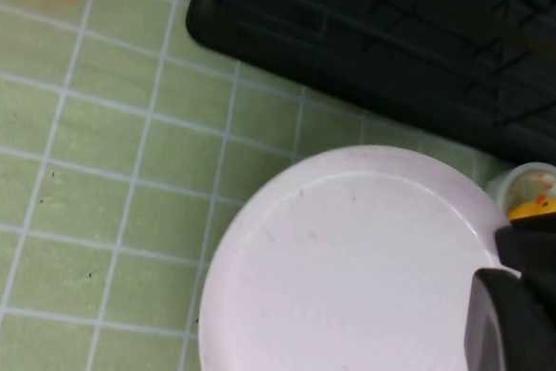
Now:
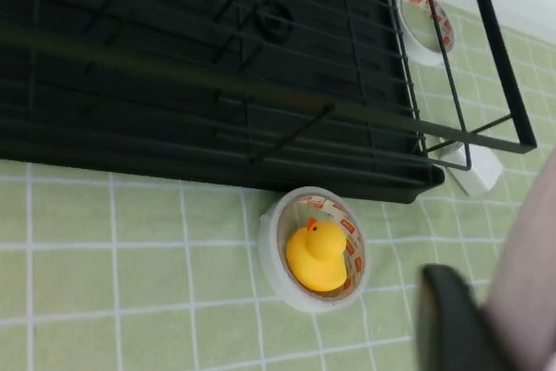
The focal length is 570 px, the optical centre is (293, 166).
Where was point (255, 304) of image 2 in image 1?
hidden
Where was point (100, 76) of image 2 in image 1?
[377, 20]
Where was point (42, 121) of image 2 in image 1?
[328, 51]
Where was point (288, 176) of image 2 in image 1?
[526, 148]
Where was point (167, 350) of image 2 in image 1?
hidden
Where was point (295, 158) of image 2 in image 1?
[536, 133]
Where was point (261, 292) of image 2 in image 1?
hidden
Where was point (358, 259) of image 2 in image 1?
out of view
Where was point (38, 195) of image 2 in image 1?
[307, 115]
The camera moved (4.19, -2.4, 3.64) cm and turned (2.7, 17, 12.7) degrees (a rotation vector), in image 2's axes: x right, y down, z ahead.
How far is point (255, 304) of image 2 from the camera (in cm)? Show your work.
Same point in image 1: hidden, so can't triangulate
Depth ~ 41.0 cm
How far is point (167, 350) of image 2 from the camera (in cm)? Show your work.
Same point in image 1: hidden, so can't triangulate
Depth ~ 36.2 cm
